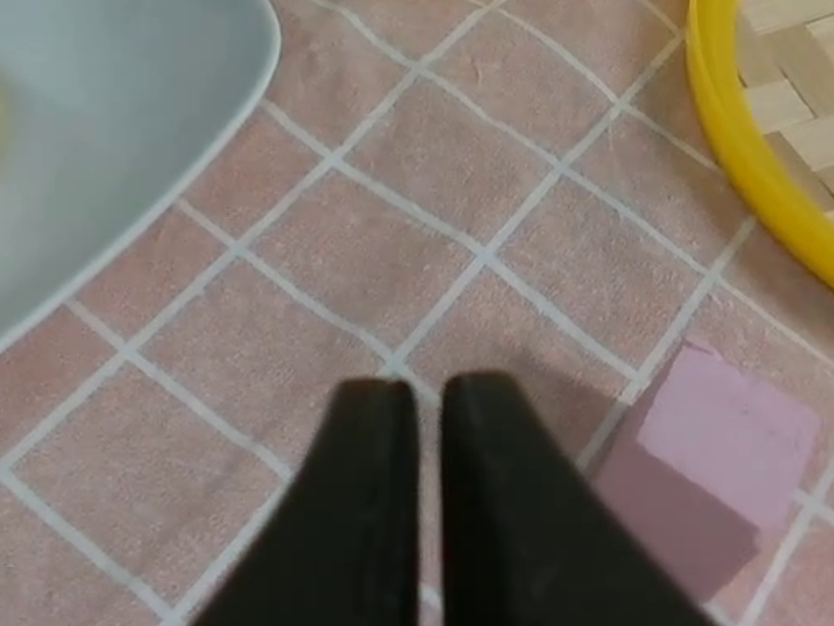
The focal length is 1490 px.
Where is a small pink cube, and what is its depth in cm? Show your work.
Position in the image: (700, 472)
Endpoints: (623, 424), (784, 523)
Apparent span = √((784 − 623)² + (523 − 424)²) = 189 px
True span ≈ 3.7 cm
Depth = focal length × true span ÷ apparent span = 1490 × 3.7 ÷ 189 = 29.2 cm
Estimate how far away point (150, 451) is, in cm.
32.3
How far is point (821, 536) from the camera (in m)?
0.347
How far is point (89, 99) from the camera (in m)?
0.376
